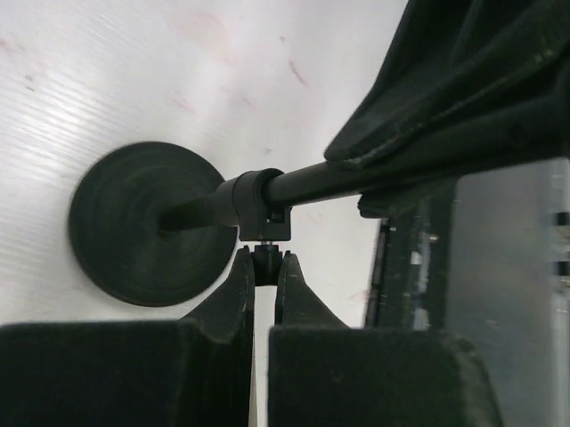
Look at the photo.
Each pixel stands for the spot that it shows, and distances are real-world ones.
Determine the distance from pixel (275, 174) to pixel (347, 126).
0.04 meters

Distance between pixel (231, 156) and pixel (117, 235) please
0.11 meters

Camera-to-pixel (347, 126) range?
0.10 meters

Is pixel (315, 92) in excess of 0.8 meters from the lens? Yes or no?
No

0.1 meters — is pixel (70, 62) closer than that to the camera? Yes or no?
No

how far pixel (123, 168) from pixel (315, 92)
0.22 meters

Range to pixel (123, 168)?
0.24 meters

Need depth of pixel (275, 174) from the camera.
0.13 meters

